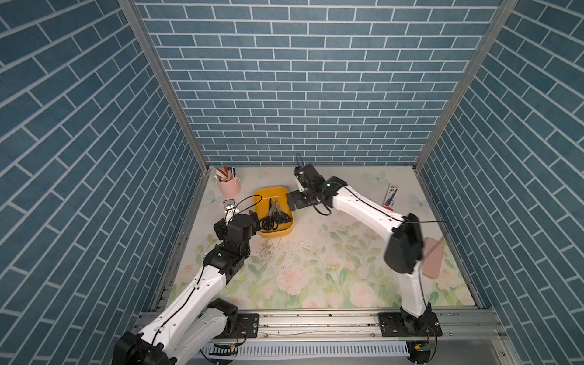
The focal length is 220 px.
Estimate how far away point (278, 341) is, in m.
0.729
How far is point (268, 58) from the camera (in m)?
0.840
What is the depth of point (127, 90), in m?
0.720
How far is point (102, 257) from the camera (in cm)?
62.3
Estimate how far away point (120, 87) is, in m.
0.692
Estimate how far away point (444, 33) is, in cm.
78.6
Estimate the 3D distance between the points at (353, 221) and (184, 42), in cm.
96.4
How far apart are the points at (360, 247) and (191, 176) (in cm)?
88.8
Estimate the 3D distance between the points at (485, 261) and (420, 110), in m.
0.666
